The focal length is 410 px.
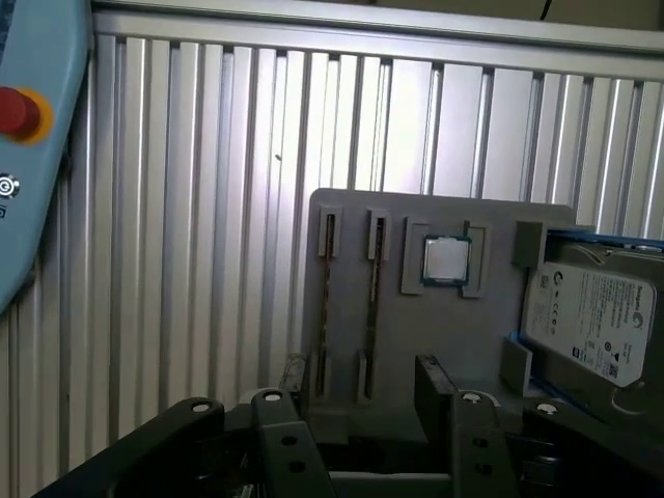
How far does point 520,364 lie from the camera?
0.976 feet

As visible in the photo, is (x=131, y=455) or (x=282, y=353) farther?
(x=282, y=353)

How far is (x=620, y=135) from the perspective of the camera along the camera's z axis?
1.044ft

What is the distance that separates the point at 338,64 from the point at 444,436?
0.908ft

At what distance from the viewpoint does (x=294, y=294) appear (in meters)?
0.326

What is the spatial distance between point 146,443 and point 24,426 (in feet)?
1.125

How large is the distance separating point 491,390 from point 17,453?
39.3cm

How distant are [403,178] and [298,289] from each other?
4.69 inches

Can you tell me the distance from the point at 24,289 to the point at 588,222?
45.2 cm

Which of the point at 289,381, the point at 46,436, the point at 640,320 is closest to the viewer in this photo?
the point at 289,381

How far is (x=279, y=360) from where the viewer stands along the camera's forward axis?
33.1 centimetres

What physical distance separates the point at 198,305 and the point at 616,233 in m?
0.339

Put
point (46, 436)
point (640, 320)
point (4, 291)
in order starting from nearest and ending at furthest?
point (640, 320) < point (4, 291) < point (46, 436)

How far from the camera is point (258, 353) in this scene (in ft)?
1.084

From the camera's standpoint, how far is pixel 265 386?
332 mm

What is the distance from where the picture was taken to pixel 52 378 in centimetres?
33.0

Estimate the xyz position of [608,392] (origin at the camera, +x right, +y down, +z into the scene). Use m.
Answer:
(0.153, 0.077, 0.225)

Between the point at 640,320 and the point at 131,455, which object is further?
the point at 640,320

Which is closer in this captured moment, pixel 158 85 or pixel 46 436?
pixel 158 85

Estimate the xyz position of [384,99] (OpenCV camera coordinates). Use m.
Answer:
(0.039, -0.118, 0.312)

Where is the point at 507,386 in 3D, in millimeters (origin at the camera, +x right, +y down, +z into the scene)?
(141, 107, 328)

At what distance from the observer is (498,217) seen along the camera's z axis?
314 millimetres

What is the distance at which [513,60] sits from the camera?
1.017 feet
